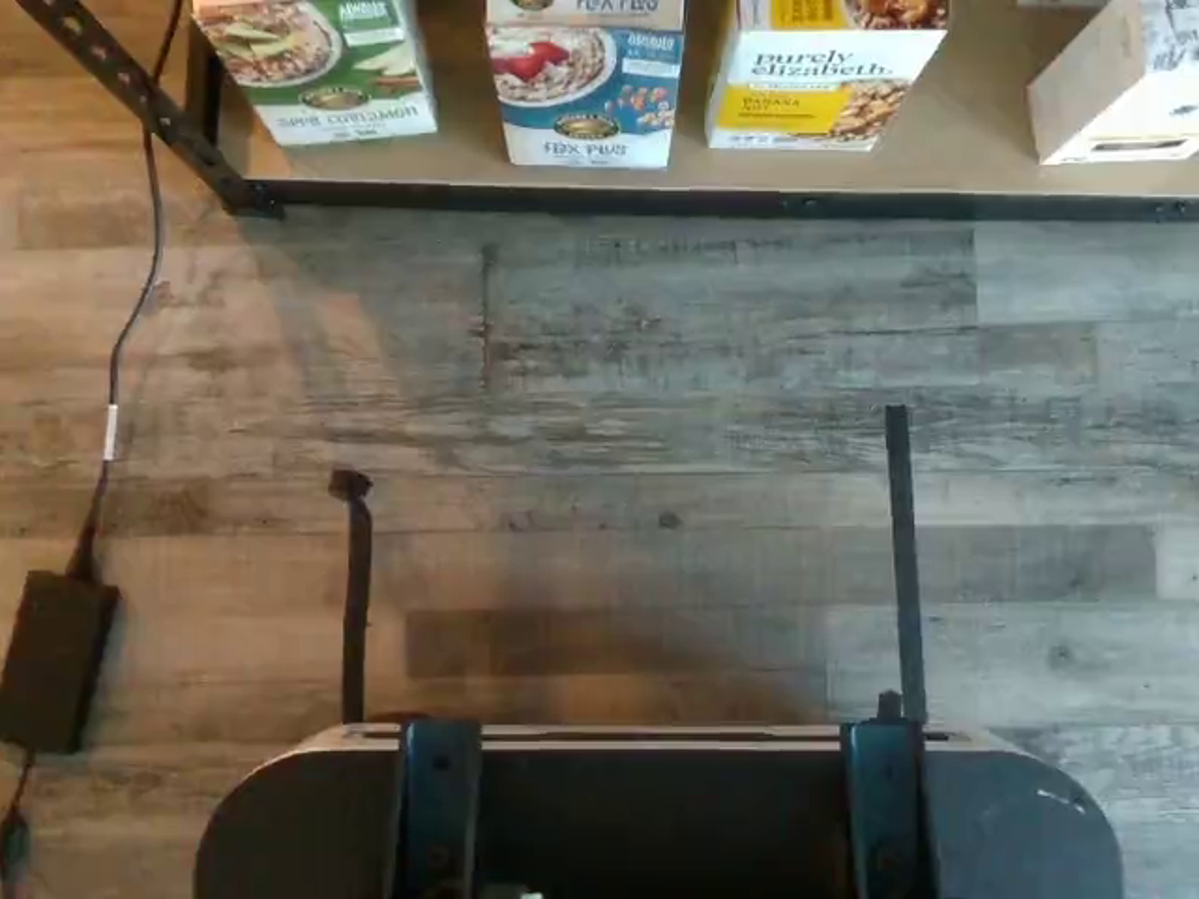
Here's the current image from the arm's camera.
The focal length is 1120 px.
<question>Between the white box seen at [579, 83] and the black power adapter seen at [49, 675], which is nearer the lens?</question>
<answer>The white box.</answer>
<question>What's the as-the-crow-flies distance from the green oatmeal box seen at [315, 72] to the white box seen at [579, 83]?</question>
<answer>About 18.0 centimeters.</answer>
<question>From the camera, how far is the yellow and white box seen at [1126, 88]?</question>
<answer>About 76.3 centimeters.</answer>
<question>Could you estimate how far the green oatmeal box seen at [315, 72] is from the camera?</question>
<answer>About 77.2 centimeters.</answer>
